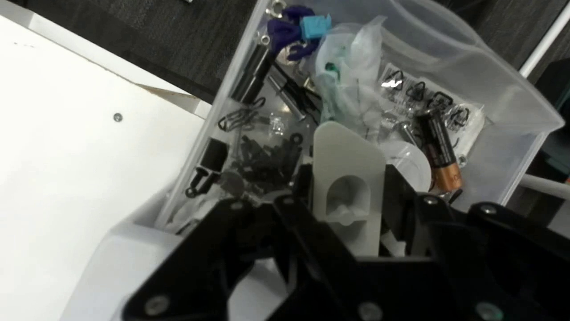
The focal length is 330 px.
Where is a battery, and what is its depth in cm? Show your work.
Location: (438, 148)
Opposite edges: (425, 110), (451, 190)
Apparent size = sqrt((451 - 425)^2 + (190 - 110)^2) = 84 px
Actual size ≈ 4.9 cm
Distance = focal length * actual size / apparent size = 330 * 4.9 / 84 = 19.3 cm
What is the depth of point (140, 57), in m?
1.020
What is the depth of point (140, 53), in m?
1.018
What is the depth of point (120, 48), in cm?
101.2
